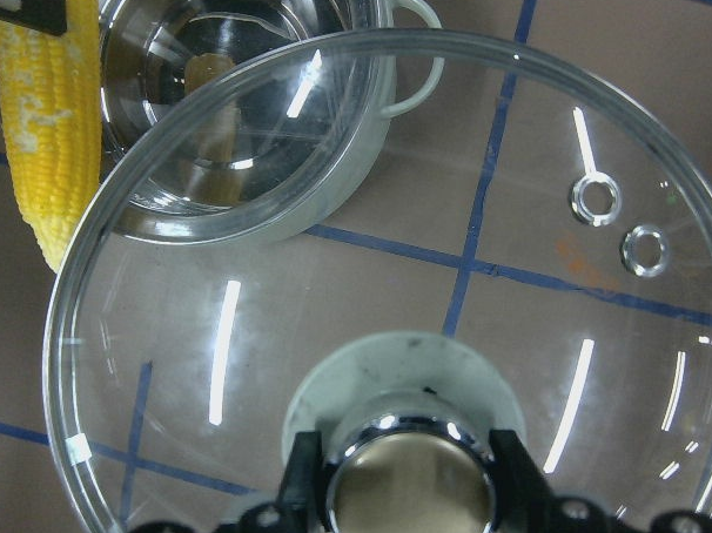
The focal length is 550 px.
- farther target (the spot at pixel x=645, y=65, the spot at pixel x=403, y=422): spot at pixel x=645, y=65
- spatial distance the spot at pixel x=707, y=35 to the spot at pixel x=645, y=65 (meters): 0.05
- camera-to-spot at pixel x=365, y=140 distance (meters): 0.33
- viewer distance to the spot at pixel x=445, y=215 (meters): 0.44
- d(the spot at pixel x=689, y=349, the spot at pixel x=445, y=215) (meters): 0.22
- the spot at pixel x=707, y=35 vs the spot at pixel x=381, y=79 farther: spot at pixel x=707, y=35
- viewer distance to the spot at pixel x=689, y=349 (meters): 0.42
